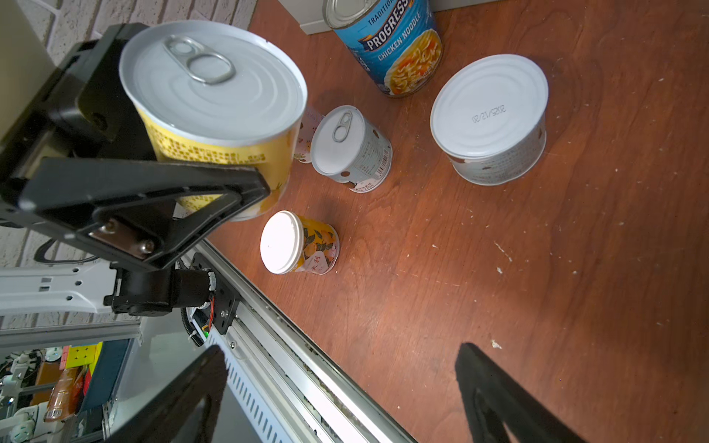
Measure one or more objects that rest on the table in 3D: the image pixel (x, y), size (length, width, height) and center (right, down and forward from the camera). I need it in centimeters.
short white can: [488, 119], [7.4, 7.3, 6.3], [11.3, -7.0, 21.0] cm
orange cup with lid: [290, 241], [6.2, 5.9, 7.5], [-5.9, 2.8, 29.9] cm

